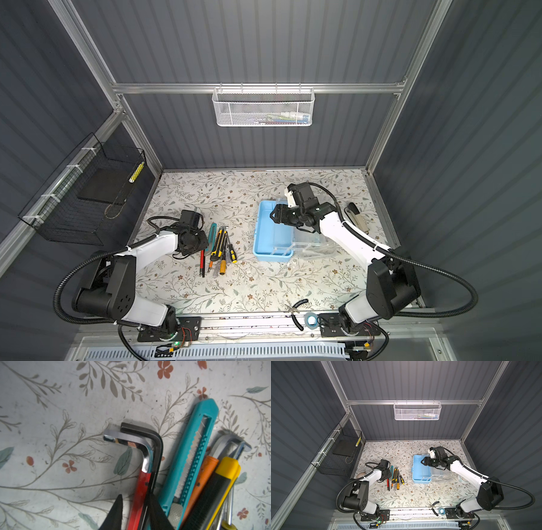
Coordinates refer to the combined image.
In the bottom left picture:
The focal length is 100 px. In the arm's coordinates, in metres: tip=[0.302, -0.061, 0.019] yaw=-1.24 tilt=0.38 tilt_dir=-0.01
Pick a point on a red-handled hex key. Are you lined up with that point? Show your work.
Red-handled hex key: at (140, 493)
Going straight down, the gripper lands at: (134, 499)
Error right in the picture ≈ 0.007 m
Error up in the picture ≈ 0.007 m
Picture right, in the arm's axes = (cos(yaw), sin(yaw)) = (cos(-1.24), sin(-1.24)) = (0.325, -0.946)
Picture up, in the arm's axes = (-sin(yaw), cos(yaw)) = (0.946, 0.325)
Move = error right * picture right + error up * picture up = 0.007 * (0.325, -0.946) + 0.007 * (0.946, 0.325) = (0.009, -0.004) m
Target = tip + move = (0.302, -0.061) + (0.009, -0.004) = (0.311, -0.065) m
Distance to move = sqrt(0.009^2 + (-0.004)^2) = 0.010 m
Lined up (within 0.02 m)? 0.010 < 0.02, so yes
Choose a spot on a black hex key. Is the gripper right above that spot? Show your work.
Black hex key: at (159, 451)
Going straight down, the gripper lands at: (134, 499)
Error right in the picture ≈ 0.024 m
Error up in the picture ≈ 0.046 m
Picture right, in the arm's axes = (cos(yaw), sin(yaw)) = (cos(-1.24), sin(-1.24)) = (0.325, -0.946)
Picture up, in the arm's axes = (-sin(yaw), cos(yaw)) = (0.946, 0.325)
Move = error right * picture right + error up * picture up = 0.024 * (0.325, -0.946) + 0.046 * (0.946, 0.325) = (0.051, -0.008) m
Target = tip + move = (0.302, -0.061) + (0.051, -0.008) = (0.353, -0.069) m
Distance to move = sqrt(0.051^2 + (-0.008)^2) = 0.052 m
Lined up (within 0.02 m)? 0.052 >= 0.02, so no
